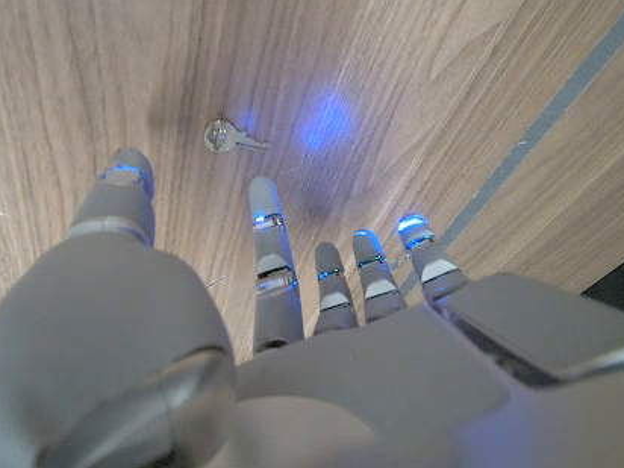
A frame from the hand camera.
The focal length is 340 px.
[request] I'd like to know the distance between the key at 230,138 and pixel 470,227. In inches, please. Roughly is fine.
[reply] They're about 9 inches apart.
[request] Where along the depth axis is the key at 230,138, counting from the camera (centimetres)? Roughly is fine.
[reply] 19 centimetres from the camera.
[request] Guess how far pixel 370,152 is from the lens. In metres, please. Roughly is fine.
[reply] Estimated at 0.23 metres.
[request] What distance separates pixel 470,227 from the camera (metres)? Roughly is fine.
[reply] 0.32 metres from the camera.
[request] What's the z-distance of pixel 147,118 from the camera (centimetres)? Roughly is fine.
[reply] Around 17 centimetres.
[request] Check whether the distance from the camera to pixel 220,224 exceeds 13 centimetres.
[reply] yes
